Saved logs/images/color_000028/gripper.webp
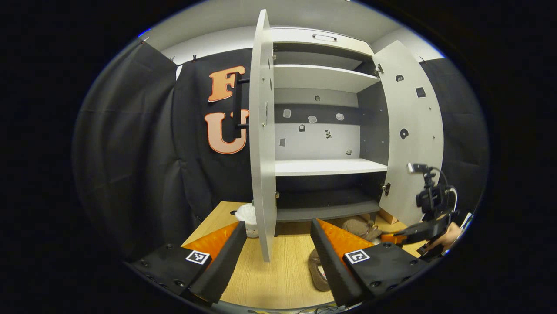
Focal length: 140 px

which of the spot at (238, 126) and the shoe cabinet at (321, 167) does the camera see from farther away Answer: The shoe cabinet at (321, 167).
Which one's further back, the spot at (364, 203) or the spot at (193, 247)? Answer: The spot at (364, 203).
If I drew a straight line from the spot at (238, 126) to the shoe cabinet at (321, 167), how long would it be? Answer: 398 millimetres.
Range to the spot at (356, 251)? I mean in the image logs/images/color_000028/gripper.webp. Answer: 68 millimetres.
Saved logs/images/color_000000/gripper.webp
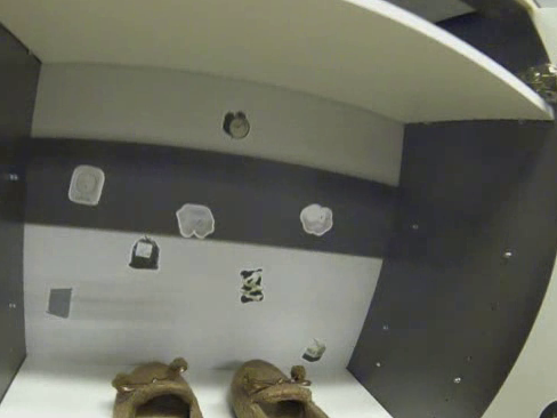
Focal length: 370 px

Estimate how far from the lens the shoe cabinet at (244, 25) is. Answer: 308 millimetres.
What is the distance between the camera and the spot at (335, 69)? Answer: 399 millimetres.
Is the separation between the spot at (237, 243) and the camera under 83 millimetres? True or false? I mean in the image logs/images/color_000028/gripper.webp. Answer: False.
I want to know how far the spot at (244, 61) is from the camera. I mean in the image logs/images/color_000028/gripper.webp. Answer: 896 millimetres.
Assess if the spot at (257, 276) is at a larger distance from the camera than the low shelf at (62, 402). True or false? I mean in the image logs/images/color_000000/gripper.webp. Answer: True.
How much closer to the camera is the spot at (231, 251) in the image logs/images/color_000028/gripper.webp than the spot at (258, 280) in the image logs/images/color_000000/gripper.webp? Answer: 406 millimetres.
